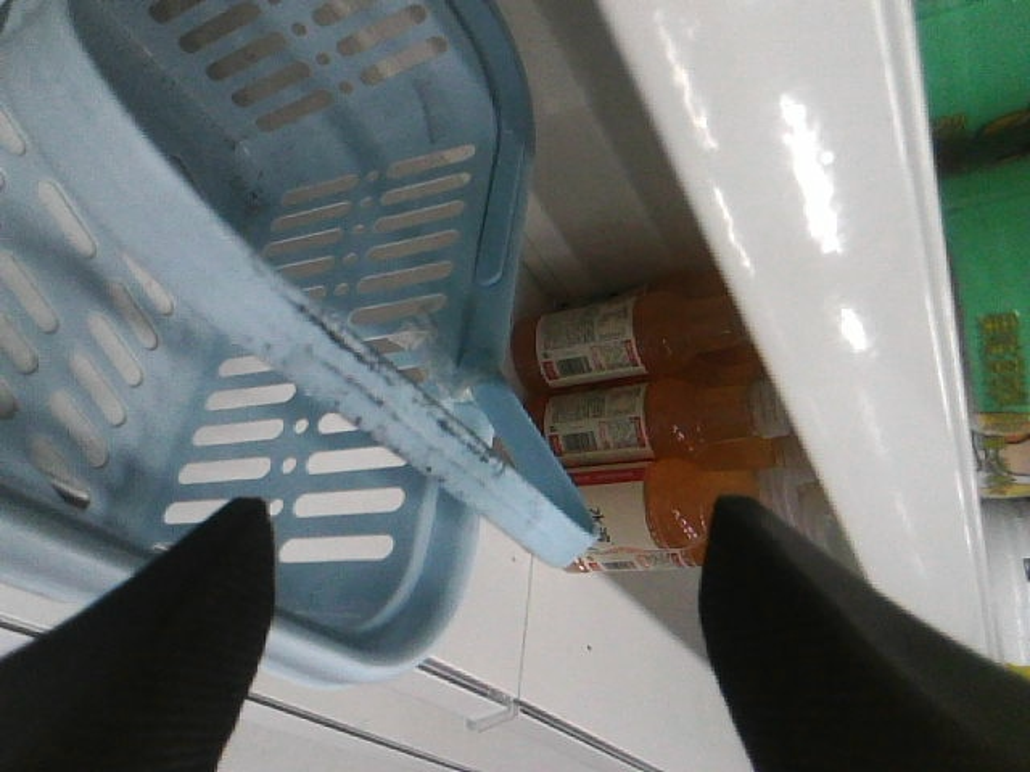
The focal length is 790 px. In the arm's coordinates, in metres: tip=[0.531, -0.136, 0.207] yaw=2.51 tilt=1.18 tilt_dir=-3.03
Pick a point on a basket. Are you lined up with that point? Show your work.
Basket: pixel (263, 200)
Spot straight below the gripper: (87, 562)
Gap right in the picture: about 0.161 m
Gap up in the picture: about 0.188 m
Picture right, in the arm's axes = (cos(yaw), sin(yaw)) = (cos(2.51), sin(2.51)) = (-0.807, 0.590)
Picture up, in the arm's axes = (-sin(yaw), cos(yaw)) = (-0.590, -0.807)
Move = gap right * picture right + gap up * picture up = 0.161 * (-0.807, 0.590) + 0.188 * (-0.590, -0.807) = (-0.241, -0.057) m
Goal = tip + move = (0.531, -0.136) + (-0.241, -0.057) = (0.290, -0.193) m
Distance to move = sqrt((-0.241)^2 + (-0.057)^2) = 0.248 m
Lined up (within 0.02 m)? 0.248 >= 0.02, so no
